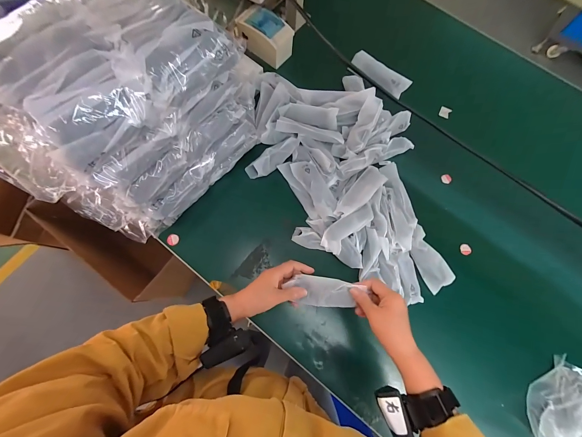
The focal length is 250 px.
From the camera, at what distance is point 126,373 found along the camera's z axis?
0.946ft

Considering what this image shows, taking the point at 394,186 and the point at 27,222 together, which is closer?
the point at 394,186

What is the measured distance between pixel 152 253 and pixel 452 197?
1.27 metres

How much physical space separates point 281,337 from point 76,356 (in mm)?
333

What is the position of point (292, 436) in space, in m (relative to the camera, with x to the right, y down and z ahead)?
(0.001, 0.179, 0.208)

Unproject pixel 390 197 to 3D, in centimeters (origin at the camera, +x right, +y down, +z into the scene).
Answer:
(21.8, -4.7, 55.5)

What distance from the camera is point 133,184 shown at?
39.0 cm

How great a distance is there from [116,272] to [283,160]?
1085 mm

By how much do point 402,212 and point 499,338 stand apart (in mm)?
456

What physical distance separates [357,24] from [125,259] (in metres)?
1.30

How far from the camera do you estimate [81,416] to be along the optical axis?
19.8 cm

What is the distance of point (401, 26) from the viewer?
64.1 cm

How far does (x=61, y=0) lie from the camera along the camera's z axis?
0.971 ft

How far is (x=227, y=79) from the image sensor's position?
407mm

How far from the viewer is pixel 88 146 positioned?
29.2 cm

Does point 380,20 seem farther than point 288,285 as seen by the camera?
Yes

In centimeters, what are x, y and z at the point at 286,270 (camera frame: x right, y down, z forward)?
(-0.8, 9.1, 44.6)

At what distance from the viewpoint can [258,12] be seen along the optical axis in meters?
0.62

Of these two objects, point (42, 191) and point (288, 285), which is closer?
point (42, 191)

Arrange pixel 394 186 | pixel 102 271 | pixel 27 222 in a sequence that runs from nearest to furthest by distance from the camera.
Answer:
pixel 394 186
pixel 27 222
pixel 102 271

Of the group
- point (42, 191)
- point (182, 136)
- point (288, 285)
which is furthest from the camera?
point (288, 285)

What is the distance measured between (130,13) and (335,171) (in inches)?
16.44

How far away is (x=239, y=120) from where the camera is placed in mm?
478
